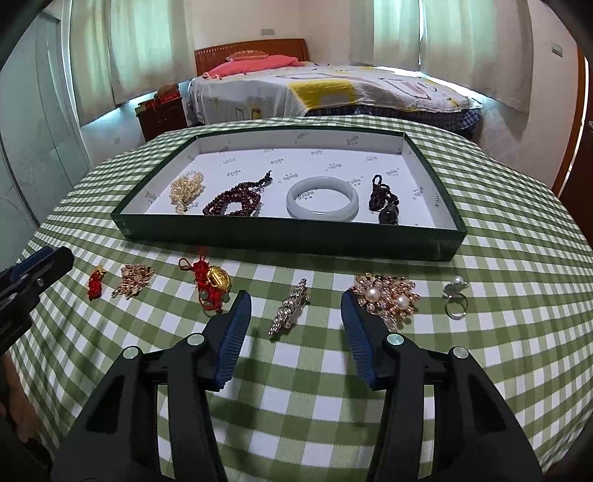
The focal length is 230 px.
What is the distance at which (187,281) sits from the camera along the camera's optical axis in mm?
165

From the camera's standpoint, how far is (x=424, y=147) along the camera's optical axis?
32.4cm

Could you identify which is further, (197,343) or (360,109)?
(360,109)

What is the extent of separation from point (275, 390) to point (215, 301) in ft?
0.238

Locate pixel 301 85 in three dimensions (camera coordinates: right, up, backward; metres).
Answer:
(0.014, 0.422, -0.525)

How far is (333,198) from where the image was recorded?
0.227 m

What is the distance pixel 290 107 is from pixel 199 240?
1.659ft

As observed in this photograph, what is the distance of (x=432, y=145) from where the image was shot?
32.8cm

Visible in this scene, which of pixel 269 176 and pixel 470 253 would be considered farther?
pixel 269 176

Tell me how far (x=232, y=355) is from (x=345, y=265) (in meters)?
0.115

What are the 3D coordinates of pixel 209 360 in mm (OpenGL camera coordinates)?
(-29, -41, -65)

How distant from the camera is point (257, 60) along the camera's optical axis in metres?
1.685

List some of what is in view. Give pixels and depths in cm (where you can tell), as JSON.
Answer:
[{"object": "bangle", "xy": [321, 202]}, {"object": "pearl brooch", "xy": [387, 297], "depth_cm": 13.3}, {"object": "dark charm", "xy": [384, 202]}, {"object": "tray", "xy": [282, 237], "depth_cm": 16.8}, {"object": "desk", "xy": [500, 352]}]

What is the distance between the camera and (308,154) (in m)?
0.303

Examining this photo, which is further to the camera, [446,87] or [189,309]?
[446,87]

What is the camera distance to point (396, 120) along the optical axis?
47.5 cm

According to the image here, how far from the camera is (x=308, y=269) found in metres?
0.169

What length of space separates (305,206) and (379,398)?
17.5 centimetres
